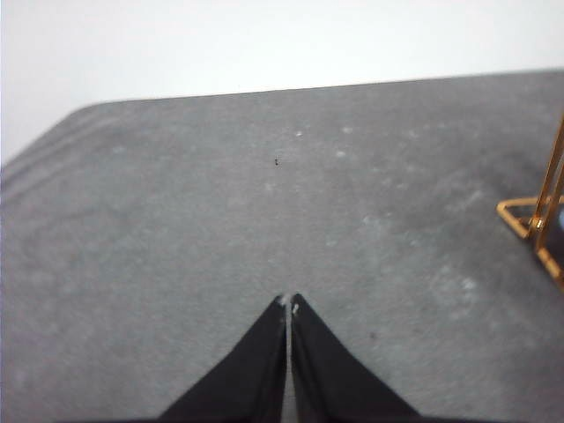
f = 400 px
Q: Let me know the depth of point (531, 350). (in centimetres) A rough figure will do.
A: 24 centimetres
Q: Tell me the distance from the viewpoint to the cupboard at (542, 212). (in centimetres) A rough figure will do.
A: 31 centimetres
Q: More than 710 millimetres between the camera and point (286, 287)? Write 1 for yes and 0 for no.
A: 0
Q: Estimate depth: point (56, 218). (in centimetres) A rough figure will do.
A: 41 centimetres
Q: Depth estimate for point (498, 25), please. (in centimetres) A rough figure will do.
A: 66 centimetres
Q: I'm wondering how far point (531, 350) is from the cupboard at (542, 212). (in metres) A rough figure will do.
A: 0.12 metres
